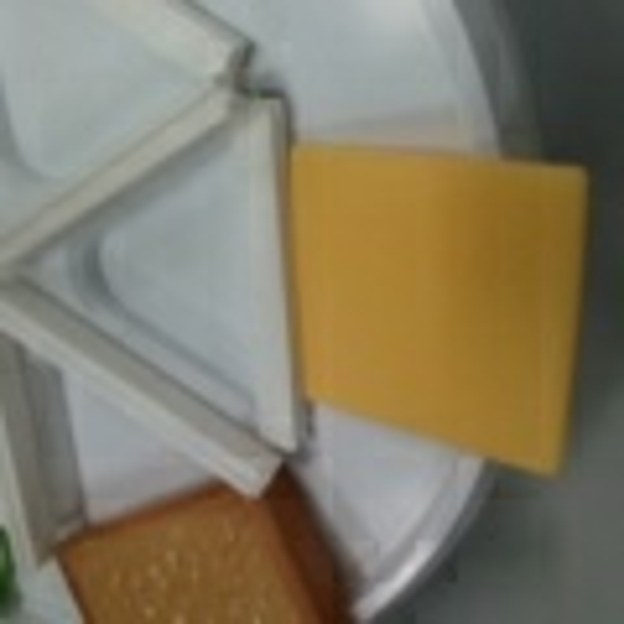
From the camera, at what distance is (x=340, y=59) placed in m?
0.160

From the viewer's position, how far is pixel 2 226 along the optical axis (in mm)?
187

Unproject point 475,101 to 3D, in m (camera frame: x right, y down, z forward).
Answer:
(0.026, -0.044, 0.147)

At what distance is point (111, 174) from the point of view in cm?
17.1

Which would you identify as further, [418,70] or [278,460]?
[278,460]

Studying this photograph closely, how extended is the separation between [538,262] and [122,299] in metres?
0.110

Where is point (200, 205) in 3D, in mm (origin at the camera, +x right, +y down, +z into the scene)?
(-33, -31, 187)

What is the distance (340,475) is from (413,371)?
44 mm

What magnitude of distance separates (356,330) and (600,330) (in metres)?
0.063

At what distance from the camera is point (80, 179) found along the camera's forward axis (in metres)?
0.174

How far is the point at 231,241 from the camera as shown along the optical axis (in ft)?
0.612

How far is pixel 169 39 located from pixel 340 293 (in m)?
0.064

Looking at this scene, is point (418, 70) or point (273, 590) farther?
point (273, 590)

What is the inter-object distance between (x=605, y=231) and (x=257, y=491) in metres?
0.104

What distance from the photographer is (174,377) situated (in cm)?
19.9

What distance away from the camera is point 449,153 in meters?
0.156

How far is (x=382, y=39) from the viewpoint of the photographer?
0.155 m

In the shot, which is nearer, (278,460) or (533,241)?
(533,241)

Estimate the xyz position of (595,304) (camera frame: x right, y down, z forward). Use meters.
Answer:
(0.063, -0.008, 0.193)

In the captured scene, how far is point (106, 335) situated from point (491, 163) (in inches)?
4.21

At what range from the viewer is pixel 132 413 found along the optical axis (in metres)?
0.194
